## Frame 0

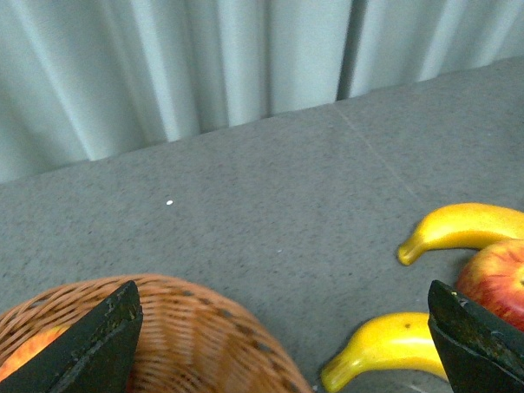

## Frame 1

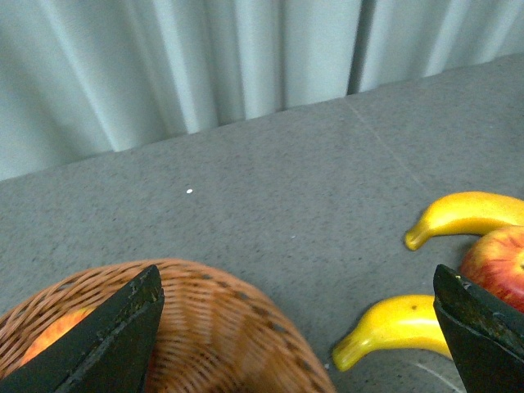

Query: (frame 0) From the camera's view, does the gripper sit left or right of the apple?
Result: Right.
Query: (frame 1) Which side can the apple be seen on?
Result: Left.
